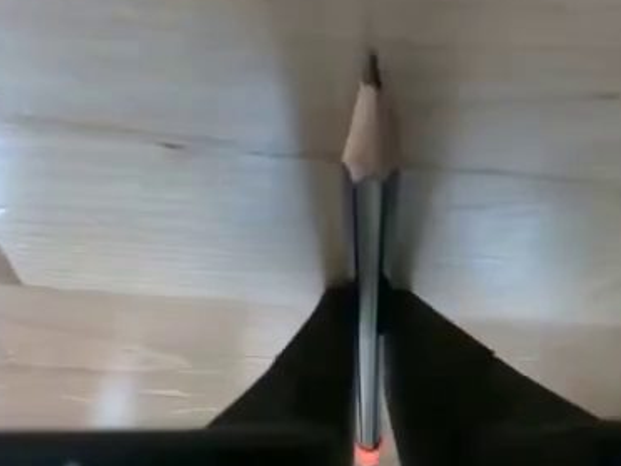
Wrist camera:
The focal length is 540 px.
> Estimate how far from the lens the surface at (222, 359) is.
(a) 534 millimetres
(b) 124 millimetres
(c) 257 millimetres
b
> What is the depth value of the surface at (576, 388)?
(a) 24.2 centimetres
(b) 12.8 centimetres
b
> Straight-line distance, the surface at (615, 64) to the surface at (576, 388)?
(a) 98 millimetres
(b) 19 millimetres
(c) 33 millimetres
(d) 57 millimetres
a
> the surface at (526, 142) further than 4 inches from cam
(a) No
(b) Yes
a
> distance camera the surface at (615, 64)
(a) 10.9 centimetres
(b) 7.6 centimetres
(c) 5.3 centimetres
c
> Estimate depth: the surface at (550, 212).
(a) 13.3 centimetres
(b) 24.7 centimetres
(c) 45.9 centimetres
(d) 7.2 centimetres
d
